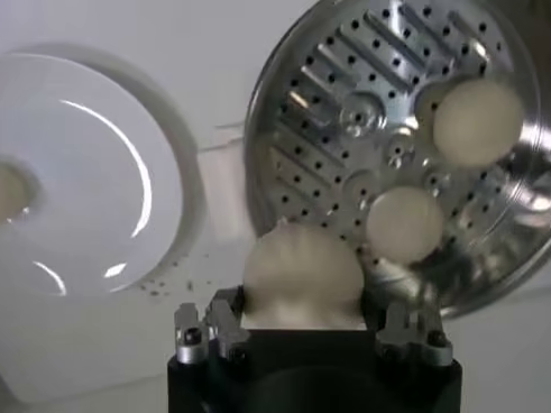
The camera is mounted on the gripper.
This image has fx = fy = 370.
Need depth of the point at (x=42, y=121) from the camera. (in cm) 45.8
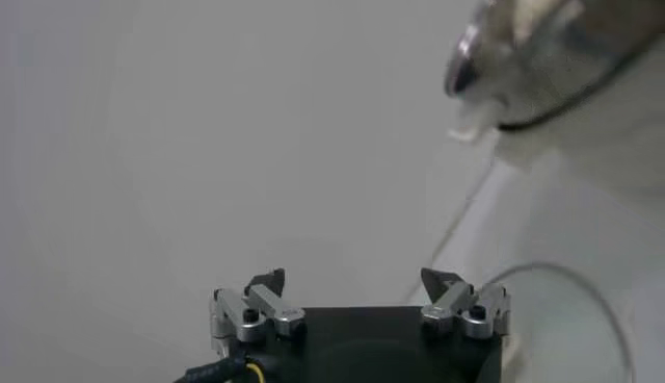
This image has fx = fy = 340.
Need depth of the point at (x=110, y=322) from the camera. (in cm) 76.7
